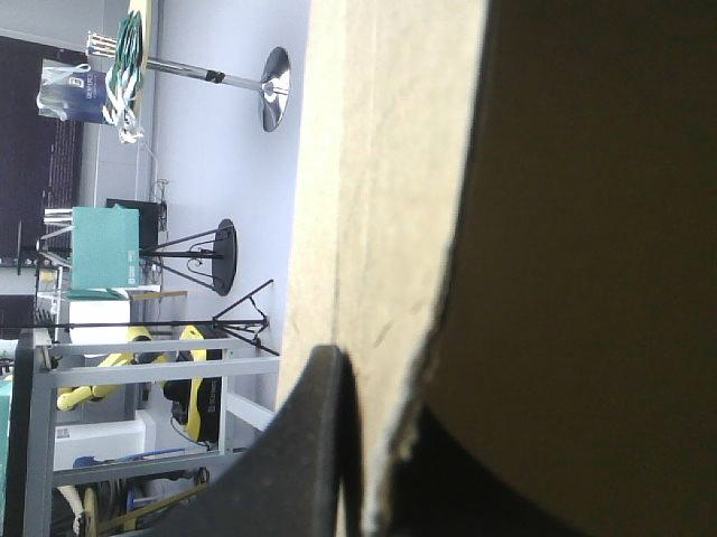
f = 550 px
Has the point at x=271, y=298 got more than 2 metres of space between it and the camera?
yes
Depth comparison between the point at x=249, y=266 and the point at x=396, y=437: which is farther? Use a full sentence.
Between the point at x=396, y=437 and the point at x=249, y=266, the one that lies farther from the camera is the point at x=249, y=266.
camera to the point at x=466, y=501 longer than camera to the point at x=268, y=297?
no
Work out how far the point at x=266, y=152 is from the camera's viewpoint. Roughly is fine. Use a full sentence.
Looking through the camera, the point at x=266, y=152 is about 2.6 metres away.
Length of the straight line joining the point at x=271, y=298 and the point at x=266, y=152? Roughly is fine. Use a full sentence.
As the crow flies, the point at x=271, y=298 to the point at x=266, y=152 is 0.7 metres.
The point at x=245, y=311 is how far from the camera? Roughly is fine. Use a full sentence.
Judging by eye, the point at x=245, y=311 is 2.7 metres from the camera.
